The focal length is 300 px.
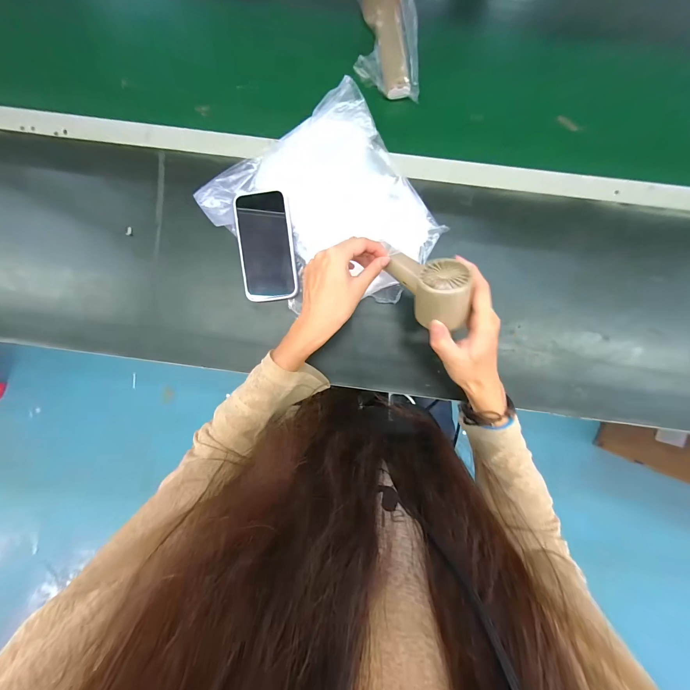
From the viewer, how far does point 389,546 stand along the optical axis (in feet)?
0.757

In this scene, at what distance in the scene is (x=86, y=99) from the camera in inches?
25.15

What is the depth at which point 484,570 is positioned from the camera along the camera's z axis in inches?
7.64

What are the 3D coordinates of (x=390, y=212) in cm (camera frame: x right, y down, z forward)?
(6.4, -18.8, 42.4)

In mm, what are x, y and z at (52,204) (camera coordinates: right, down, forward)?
(-449, -216, 460)

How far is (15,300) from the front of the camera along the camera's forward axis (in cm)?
43.7

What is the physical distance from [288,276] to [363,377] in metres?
0.193

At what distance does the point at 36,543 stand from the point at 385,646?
1.825m

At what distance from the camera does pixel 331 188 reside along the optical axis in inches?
16.72

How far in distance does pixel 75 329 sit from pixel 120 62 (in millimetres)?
638

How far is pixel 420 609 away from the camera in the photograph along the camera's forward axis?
0.193m

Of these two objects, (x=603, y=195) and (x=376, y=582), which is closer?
(x=376, y=582)

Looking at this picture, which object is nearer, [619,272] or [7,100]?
[619,272]

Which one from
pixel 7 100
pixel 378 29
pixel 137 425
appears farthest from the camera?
pixel 137 425

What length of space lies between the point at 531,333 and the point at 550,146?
3.248 ft

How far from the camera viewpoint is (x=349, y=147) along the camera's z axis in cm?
40.6

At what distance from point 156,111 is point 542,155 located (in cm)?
120.3

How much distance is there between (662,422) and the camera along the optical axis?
42.6cm

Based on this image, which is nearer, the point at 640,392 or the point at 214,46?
the point at 640,392

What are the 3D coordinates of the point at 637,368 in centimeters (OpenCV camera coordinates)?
(41.8, 3.4, 42.6)

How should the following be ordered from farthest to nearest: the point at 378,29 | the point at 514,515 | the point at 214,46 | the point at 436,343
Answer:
the point at 214,46 > the point at 378,29 > the point at 514,515 > the point at 436,343

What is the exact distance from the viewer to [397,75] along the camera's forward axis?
1.290ft

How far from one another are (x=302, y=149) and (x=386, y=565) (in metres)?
0.473
